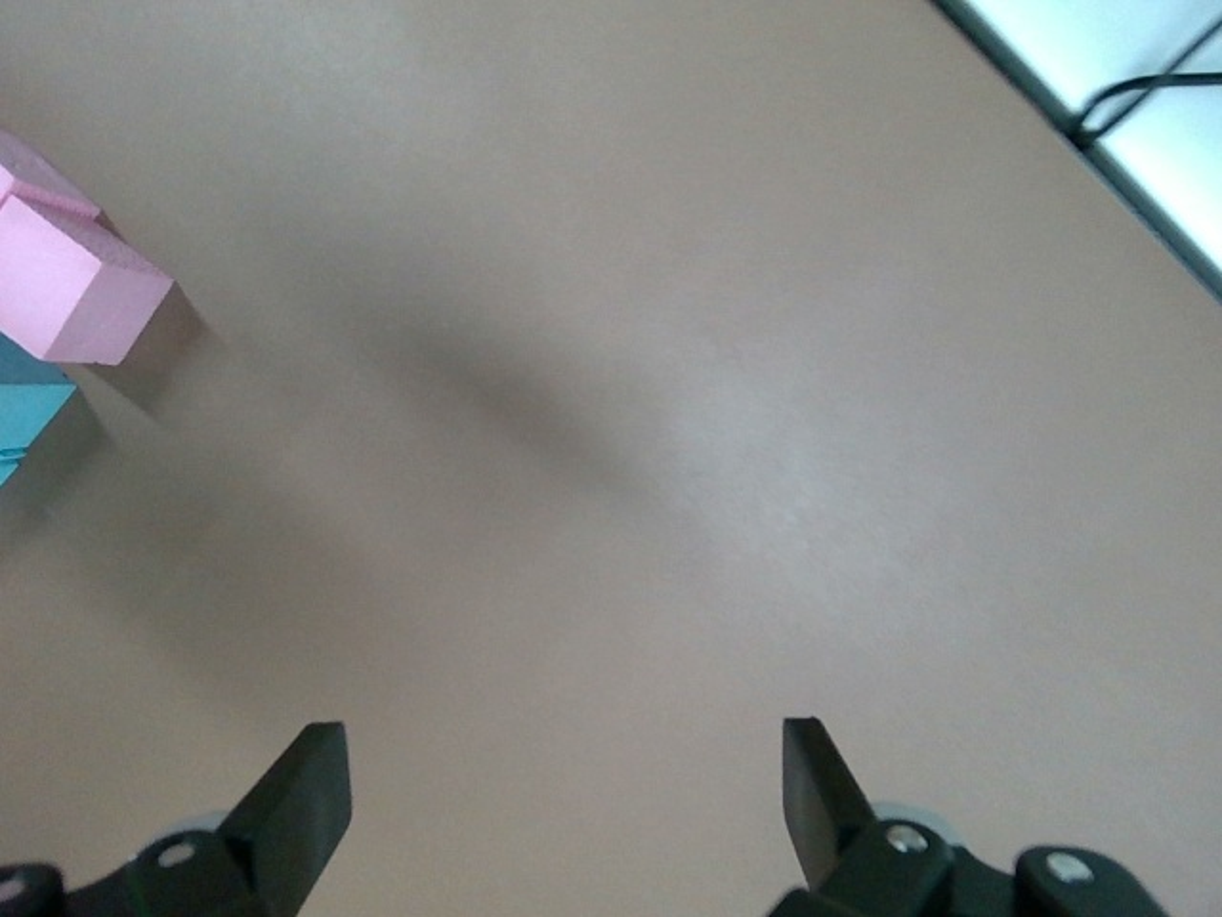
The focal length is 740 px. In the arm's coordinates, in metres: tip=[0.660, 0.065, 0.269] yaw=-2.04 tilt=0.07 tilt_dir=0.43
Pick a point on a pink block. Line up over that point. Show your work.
Pink block: pixel (79, 287)
Where the gripper would land: (618, 529)
Offset right in the image ~ -0.270 m
Offset up in the image ~ 0.135 m
Image right, in the arm's axes = (cos(yaw), sin(yaw)) = (cos(-2.04), sin(-2.04)) = (-0.452, -0.892)
Image up, in the arm's axes = (-sin(yaw), cos(yaw)) = (0.892, -0.452)
Move = offset right * image right + offset up * image up = -0.270 * (-0.452, -0.892) + 0.135 * (0.892, -0.452) = (0.242, 0.180) m
Goal = tip + move = (0.660, 0.065) + (0.242, 0.180) = (0.902, 0.245) m
Length of the move = sqrt(0.242**2 + 0.180**2) = 0.302 m
Lined up already (within 0.02 m)? 0.302 >= 0.02, so no
